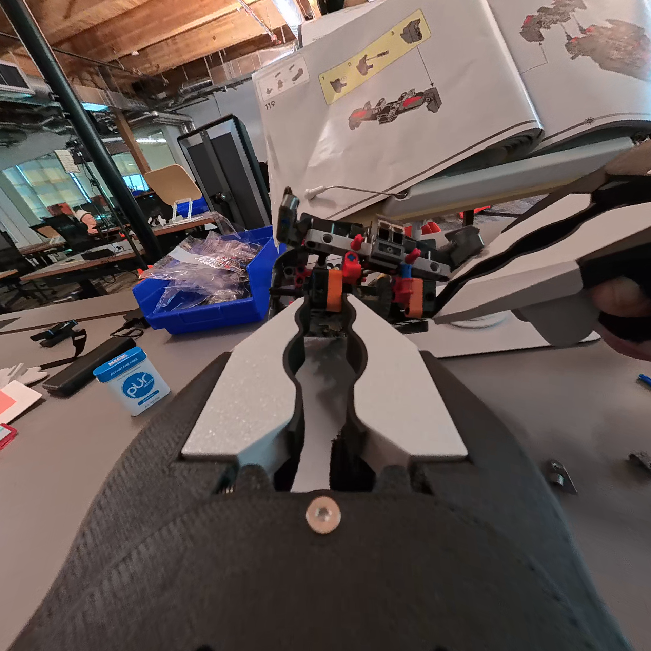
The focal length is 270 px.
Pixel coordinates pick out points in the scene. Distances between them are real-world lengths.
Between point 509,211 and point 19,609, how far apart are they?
306.9cm

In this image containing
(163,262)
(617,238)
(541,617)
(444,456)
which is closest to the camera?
(541,617)

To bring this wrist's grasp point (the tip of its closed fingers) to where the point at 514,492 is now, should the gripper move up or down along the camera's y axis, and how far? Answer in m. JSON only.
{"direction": "down", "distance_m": 0.050}

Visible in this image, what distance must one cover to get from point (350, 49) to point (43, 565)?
0.533 meters

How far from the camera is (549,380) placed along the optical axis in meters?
0.258

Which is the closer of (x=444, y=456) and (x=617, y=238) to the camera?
(x=444, y=456)

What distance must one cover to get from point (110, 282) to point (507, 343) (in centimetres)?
517.9

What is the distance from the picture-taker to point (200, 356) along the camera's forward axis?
43.0 centimetres

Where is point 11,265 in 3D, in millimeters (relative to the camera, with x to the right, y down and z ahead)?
(-4597, -871, 3997)

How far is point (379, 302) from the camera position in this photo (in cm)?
15.6

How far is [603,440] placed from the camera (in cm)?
20.5

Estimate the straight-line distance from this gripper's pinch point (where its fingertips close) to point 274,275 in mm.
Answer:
42

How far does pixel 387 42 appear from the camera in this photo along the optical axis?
258 millimetres

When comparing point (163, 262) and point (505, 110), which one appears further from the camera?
point (163, 262)

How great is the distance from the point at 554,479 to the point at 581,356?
151mm

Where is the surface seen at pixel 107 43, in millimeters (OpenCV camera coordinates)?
(-3609, -4658, 4518)

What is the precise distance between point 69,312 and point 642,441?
3.864 feet

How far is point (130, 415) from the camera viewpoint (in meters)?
0.349

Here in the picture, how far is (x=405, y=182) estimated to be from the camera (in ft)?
0.782

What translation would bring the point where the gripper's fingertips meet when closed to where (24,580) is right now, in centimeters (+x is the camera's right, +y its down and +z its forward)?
(-23.5, 21.4, 6.1)

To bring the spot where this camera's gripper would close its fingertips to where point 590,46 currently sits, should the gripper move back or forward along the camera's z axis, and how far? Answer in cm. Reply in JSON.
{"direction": "forward", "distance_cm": 8.2}

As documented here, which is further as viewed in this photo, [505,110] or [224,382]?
[505,110]

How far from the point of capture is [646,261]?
0.355 ft

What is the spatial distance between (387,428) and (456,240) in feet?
0.451

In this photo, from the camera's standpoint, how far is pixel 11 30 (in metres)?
3.626

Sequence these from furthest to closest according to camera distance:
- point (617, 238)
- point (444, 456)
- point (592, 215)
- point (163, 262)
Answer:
1. point (163, 262)
2. point (592, 215)
3. point (617, 238)
4. point (444, 456)

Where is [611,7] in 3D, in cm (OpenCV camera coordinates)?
(26.2, -29.1, 25.0)
